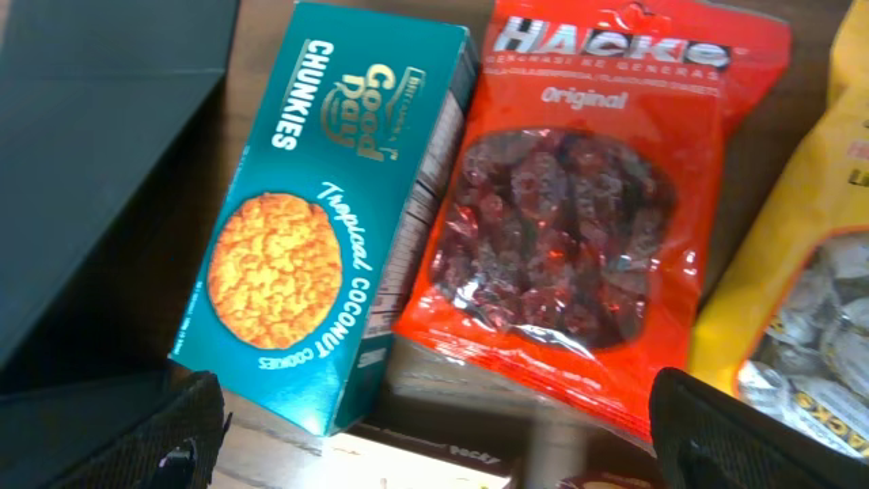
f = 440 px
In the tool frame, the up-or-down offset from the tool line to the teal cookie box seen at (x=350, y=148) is thirty-three millimetres up.
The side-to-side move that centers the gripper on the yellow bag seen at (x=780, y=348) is one hundred nine millimetres to the right.
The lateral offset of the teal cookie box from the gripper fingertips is thirty-one millimetres to the left.
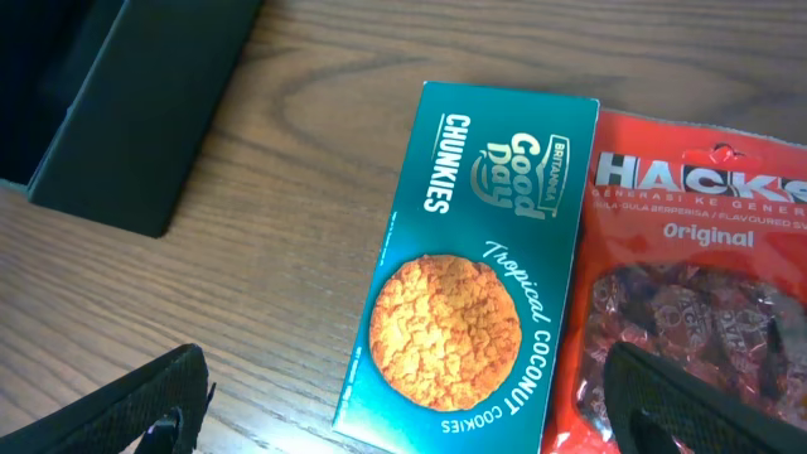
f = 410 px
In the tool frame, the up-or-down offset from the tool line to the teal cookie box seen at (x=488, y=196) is ten millimetres up.
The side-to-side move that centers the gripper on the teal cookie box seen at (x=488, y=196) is thirty-seven millimetres to the right.
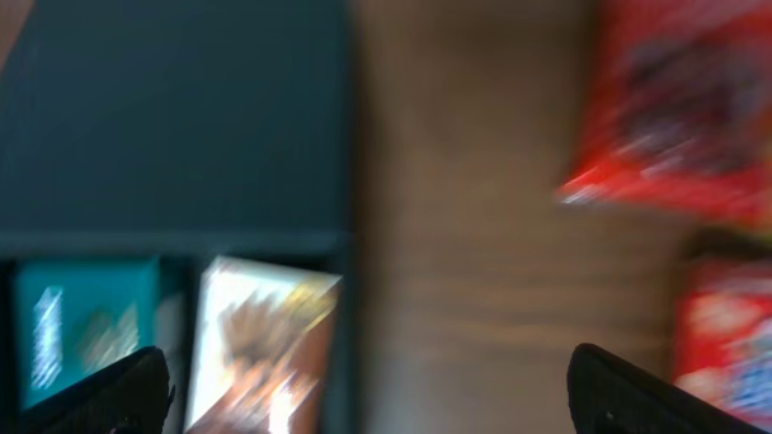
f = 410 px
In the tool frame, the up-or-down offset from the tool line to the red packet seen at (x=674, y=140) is twenty-one millimetres up.
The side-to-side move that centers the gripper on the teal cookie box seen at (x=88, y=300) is one hundred fifty-three millimetres to the left.
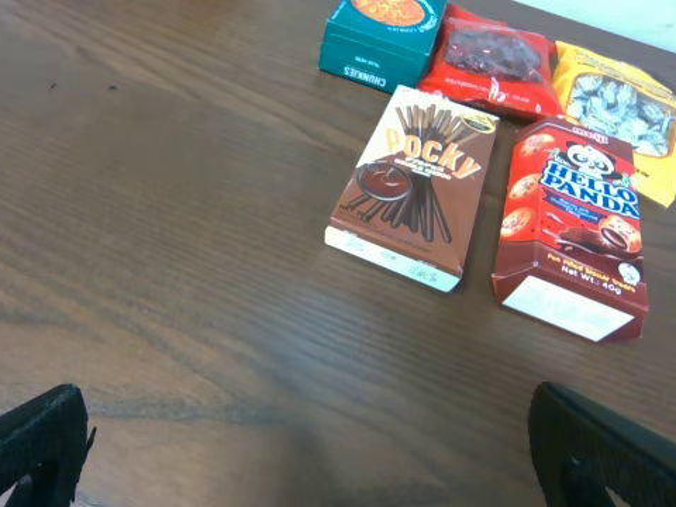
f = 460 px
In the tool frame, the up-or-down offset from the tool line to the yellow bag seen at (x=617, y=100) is thirty-one millimetres up.
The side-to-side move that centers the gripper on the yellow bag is two hundred forty-six millimetres to the right.
